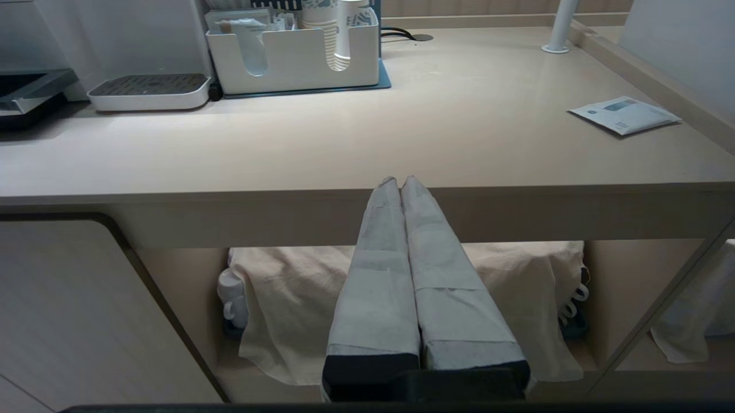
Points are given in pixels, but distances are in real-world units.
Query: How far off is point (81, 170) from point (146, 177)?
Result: 97 mm
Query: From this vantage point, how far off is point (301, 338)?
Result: 795 mm
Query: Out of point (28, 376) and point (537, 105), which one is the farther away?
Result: point (28, 376)
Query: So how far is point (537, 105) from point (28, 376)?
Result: 1082 mm
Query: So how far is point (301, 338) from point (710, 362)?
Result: 862 mm
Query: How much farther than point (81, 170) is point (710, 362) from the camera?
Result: 293 mm
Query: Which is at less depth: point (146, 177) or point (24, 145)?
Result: point (146, 177)
